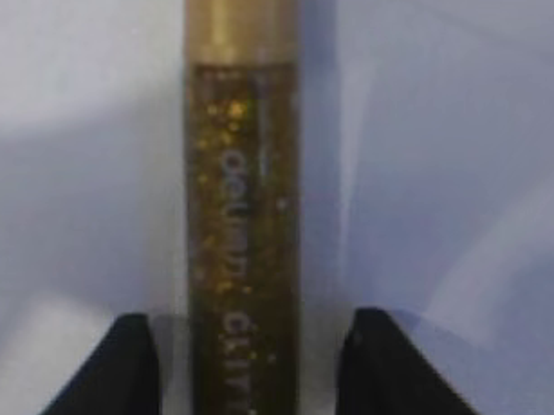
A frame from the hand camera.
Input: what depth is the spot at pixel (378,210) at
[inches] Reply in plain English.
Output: The depth is 4.8 inches.
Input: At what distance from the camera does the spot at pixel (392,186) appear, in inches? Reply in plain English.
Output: About 4.8 inches from the camera.
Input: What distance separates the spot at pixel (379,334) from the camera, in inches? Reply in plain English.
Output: Somewhere near 4.3 inches.
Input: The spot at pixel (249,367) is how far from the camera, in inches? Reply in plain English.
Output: About 4.4 inches from the camera.
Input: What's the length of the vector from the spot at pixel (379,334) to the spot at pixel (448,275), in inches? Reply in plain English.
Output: It comes to 0.8 inches.
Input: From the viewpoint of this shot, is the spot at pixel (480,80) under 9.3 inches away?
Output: yes
